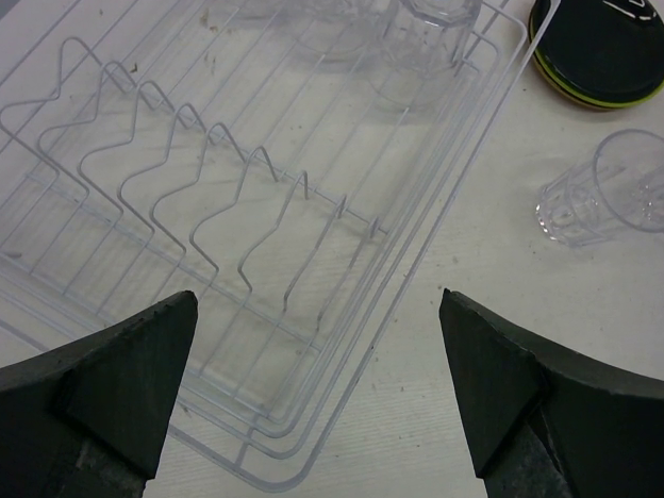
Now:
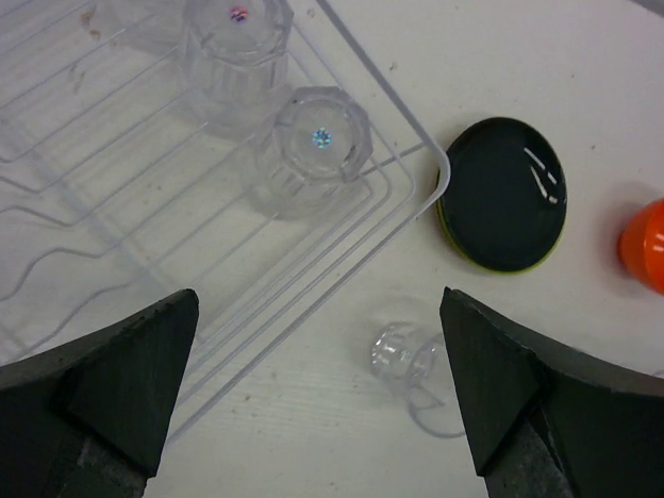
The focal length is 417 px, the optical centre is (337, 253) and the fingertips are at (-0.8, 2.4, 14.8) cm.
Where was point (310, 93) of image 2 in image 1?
out of view
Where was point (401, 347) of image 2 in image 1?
[562, 205]
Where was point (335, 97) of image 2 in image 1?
out of view
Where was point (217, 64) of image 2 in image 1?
out of view
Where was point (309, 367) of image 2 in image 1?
[484, 246]
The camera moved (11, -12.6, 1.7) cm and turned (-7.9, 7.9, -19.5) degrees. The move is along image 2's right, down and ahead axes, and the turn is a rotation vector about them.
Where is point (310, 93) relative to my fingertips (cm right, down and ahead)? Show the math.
In image 1: out of view, so can't triangulate
Depth by eye ≈ 25.9 cm
Right of the camera = (x - centre x) · depth / focal length = (310 - 337) · 25.9 / 417 = -1.7 cm
Down from the camera = (y - centre y) · depth / focal length = (93 - 253) · 25.9 / 417 = -9.9 cm
Offset = (right, down, depth) - fingertips = (-1.7, -9.9, 25.9) - (-0.8, 2.4, 14.8) = (-0.9, -12.3, 11.1) cm
Between the fingers? no
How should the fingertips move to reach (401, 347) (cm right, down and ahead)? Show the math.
In image 1: (562, 205)
Lens distortion: small
With the camera's turn undone = (562, 205) rotated by (7.9, -7.9, 19.5) degrees = (508, 217)
Shift in y = 217 - 347 = -130 px
Pixels from centre = 217 - 253 = -36 px
Depth = (focal length · move down - pixels from centre · move ahead) / shift = (417 · (-12.6) - (-36) · 1.7) / (-130) = (-5254.2 - (-61.2)) / (-130) = -5193 / (-130) = 39.9 cm
Right of the camera = (x - centre x) · depth / focal length = (401 - 337) · 39.9 / 417 = 6.1 cm
Down from the camera = (y - centre y) · depth / focal length = (347 - 253) · 39.9 / 417 = 9.0 cm
Offset = (right, down, depth) - fingertips = (6.1, 9.0, 39.9) - (-0.8, 2.4, 14.8) = (6.9, 6.6, 25.1) cm
Between the fingers? no
